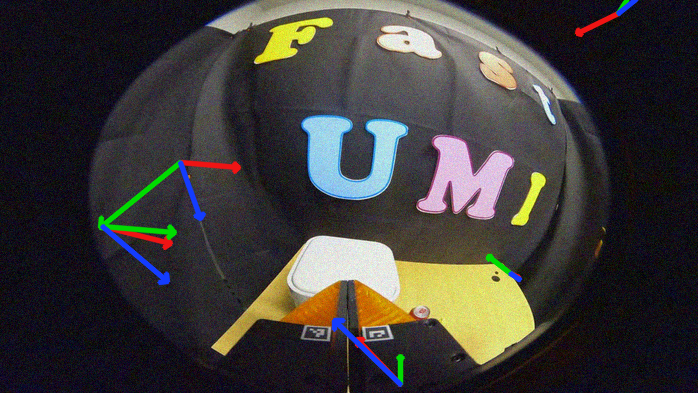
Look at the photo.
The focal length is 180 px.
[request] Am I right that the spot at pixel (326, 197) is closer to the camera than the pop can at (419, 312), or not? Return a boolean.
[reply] False
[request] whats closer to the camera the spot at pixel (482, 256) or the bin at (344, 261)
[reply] bin at (344, 261)
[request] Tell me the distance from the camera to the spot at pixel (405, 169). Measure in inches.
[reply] 21.2
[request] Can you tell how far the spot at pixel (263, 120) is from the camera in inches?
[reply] 19.9
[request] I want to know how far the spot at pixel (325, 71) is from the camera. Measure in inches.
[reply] 15.9
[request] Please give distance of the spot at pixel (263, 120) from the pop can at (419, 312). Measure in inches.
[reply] 33.8
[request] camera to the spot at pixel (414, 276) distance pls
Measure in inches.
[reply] 26.1
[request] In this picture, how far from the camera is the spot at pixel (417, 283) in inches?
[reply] 24.4
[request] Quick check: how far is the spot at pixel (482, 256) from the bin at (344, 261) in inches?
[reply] 30.3
